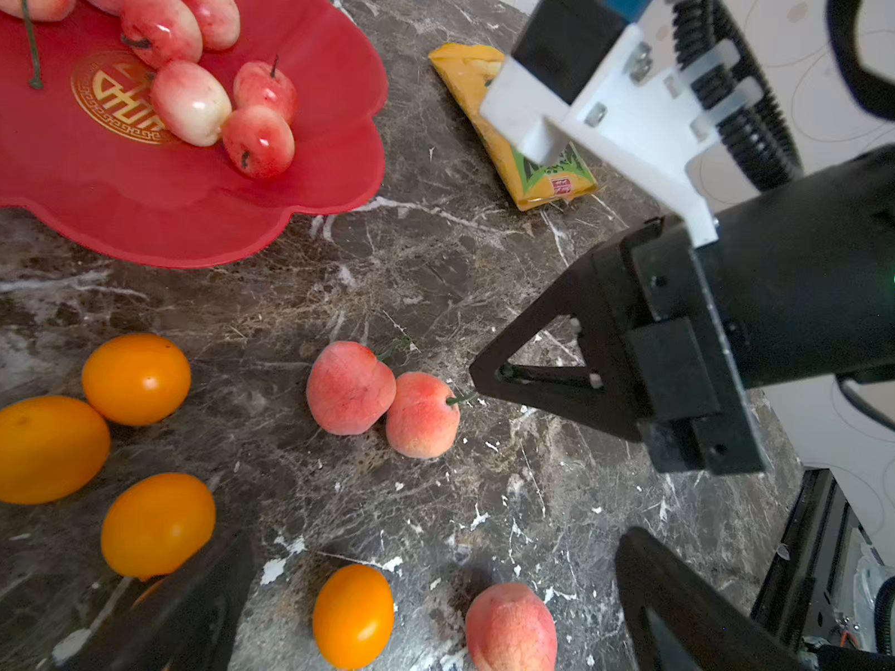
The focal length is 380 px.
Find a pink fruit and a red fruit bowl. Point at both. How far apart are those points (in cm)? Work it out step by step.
Pink fruit: at (510, 620), depth ≈ 17.0 cm
Red fruit bowl: at (70, 150), depth ≈ 17.8 cm
Difference in the image plane ≈ 29.0 cm
Depth difference = 17.8 − 17.0 = 0.8 cm
Total distance = √(difference in the image plane² + depth difference²) = √(29.0² + 0.8²) = 29.0 cm
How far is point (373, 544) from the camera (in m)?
0.187
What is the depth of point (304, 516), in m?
0.175
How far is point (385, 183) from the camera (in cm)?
28.2
